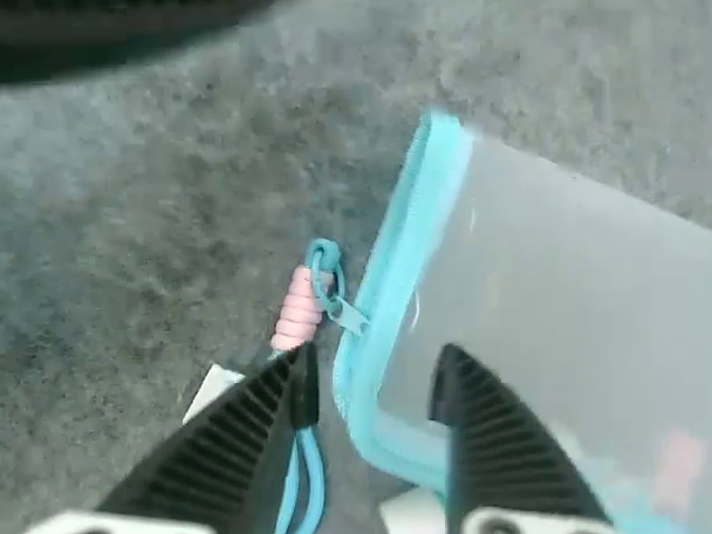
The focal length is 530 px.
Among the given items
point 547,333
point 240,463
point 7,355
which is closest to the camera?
point 240,463

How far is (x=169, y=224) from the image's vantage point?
19.6 centimetres

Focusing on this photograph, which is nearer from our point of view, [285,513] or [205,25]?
[205,25]

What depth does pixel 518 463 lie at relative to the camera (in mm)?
91

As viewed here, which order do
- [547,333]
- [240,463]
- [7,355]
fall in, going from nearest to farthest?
[240,463] → [7,355] → [547,333]

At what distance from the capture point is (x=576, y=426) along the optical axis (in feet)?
0.726

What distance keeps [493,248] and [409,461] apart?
90mm

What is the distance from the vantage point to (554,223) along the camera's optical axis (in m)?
0.216

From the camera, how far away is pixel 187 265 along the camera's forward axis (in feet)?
0.647

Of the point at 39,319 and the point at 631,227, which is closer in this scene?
the point at 39,319

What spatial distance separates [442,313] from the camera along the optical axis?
211 millimetres

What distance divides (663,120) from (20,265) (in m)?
0.258

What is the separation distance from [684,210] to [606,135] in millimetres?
49

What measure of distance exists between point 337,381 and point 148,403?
7.1cm

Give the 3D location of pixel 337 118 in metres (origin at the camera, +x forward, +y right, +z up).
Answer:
(0.202, -0.007, 0.057)

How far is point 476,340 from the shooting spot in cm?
21.4

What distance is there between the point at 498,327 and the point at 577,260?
4.4cm

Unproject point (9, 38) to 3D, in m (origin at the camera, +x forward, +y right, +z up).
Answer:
(0.069, -0.045, 0.030)

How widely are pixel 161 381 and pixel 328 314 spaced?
67 millimetres

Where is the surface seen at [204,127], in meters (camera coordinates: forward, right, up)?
(0.196, -0.056, 0.051)

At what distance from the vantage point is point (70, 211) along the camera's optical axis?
19.1 cm

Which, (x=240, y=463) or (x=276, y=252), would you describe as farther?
(x=276, y=252)

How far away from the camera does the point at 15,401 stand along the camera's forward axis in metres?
0.191
